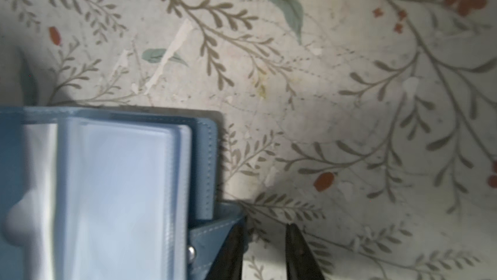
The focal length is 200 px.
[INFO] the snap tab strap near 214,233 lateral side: left
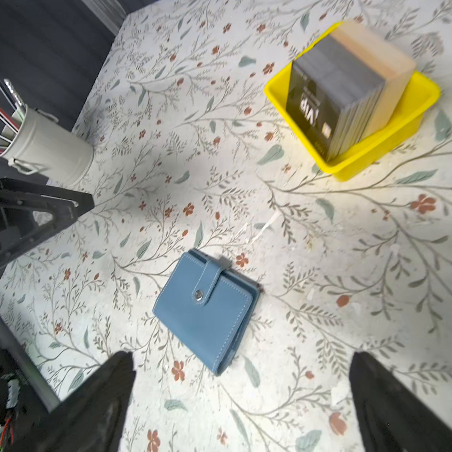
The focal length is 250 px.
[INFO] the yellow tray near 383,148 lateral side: right
